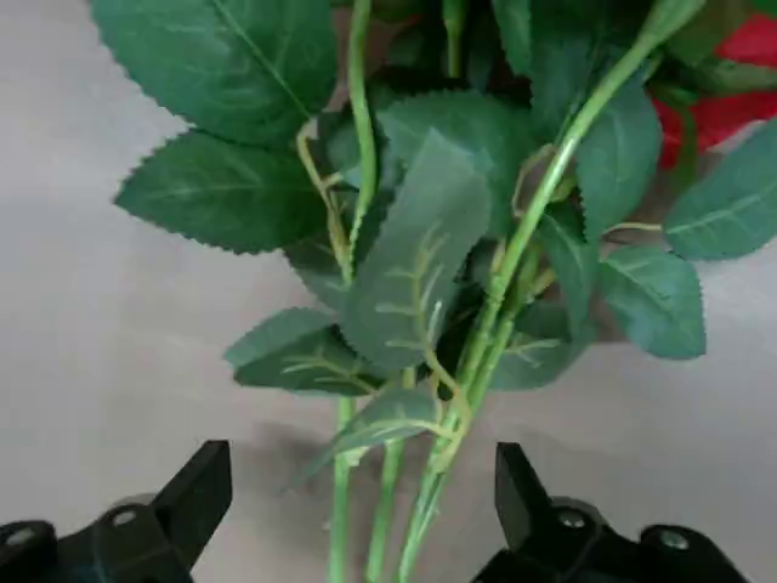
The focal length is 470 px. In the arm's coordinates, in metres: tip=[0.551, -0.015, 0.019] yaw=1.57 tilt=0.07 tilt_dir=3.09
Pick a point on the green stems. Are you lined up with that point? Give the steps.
Green stems: at (386, 503)
Going straight down, the gripper lands at: (365, 450)
Offset right in the image ≈ 0.006 m
Offset up in the image ≈ -0.026 m
Image right, in the arm's axes = (cos(yaw), sin(yaw)) = (cos(1.57), sin(1.57)) = (0.001, 1.000)
Image up, in the arm's axes = (-sin(yaw), cos(yaw)) = (-1.000, 0.001)
Move = offset right * image right + offset up * image up = 0.006 * (0.001, 1.000) + (-0.026) * (-1.000, 0.001) = (0.026, 0.006) m
Goal = tip + move = (0.551, -0.015) + (0.026, 0.006) = (0.577, -0.009) m
Distance to move = sqrt(0.026^2 + 0.006^2) = 0.027 m
Lined up (within 0.02 m)? 0.027 >= 0.02, so no
